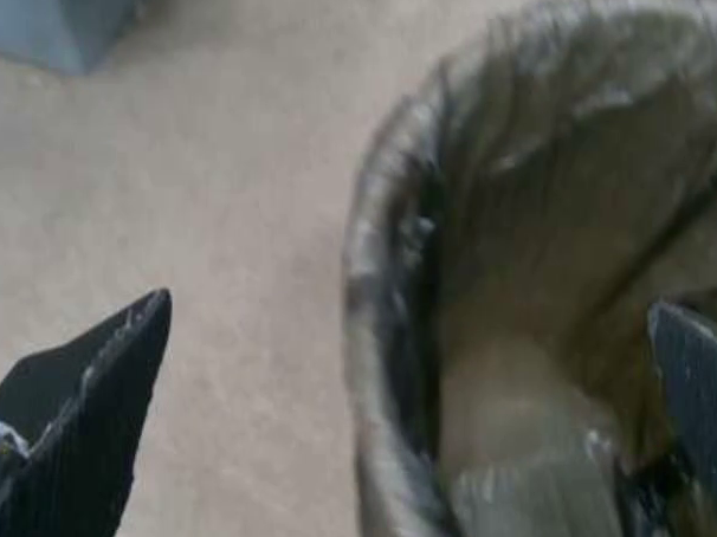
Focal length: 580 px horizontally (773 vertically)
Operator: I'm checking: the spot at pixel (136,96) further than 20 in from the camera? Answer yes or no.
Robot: Yes.
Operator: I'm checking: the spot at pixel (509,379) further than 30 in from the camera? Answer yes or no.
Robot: No.
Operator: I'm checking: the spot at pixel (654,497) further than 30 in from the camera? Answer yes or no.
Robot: No.
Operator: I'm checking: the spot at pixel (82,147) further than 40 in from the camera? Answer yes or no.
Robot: No.
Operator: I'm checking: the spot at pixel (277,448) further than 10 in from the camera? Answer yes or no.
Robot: Yes.
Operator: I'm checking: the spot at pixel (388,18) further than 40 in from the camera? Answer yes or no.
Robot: No.
